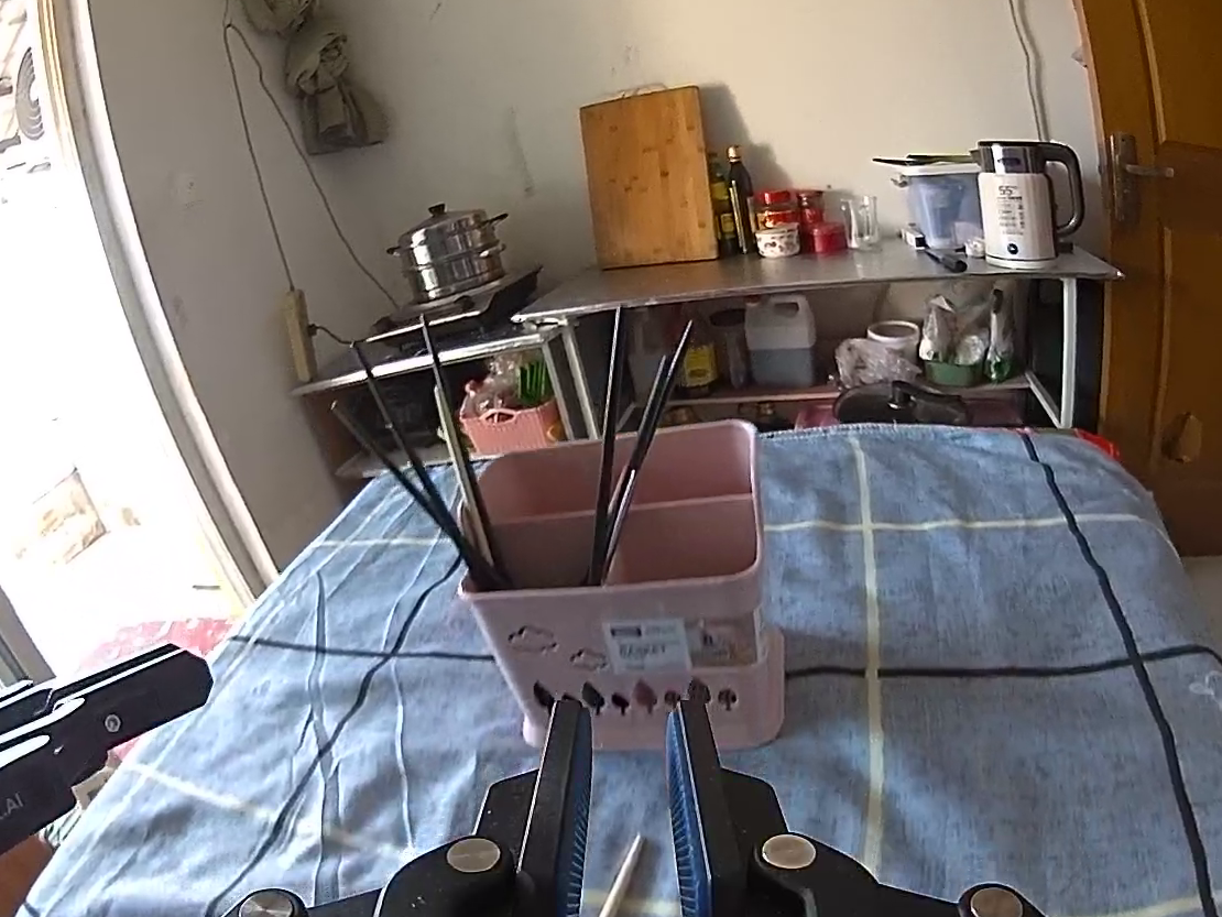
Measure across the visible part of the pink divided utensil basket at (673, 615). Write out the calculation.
Physical size ≈ 14.1 cm
Edge pixels: (475, 617), (763, 580)
Size in pixels = √((763 - 475)² + (617 - 580)²) = 290 px
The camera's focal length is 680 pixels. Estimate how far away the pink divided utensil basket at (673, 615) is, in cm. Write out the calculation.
Depth = focal length · physical size / size in pixels = 680 · 14.1 / 290 = 33.1 cm
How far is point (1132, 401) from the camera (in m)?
1.14
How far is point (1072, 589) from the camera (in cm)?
36.9
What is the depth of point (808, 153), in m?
1.37
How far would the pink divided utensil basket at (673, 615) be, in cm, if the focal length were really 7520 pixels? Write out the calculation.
Depth = focal length · physical size / size in pixels = 7520 · 14.1 / 290 = 365.6 cm
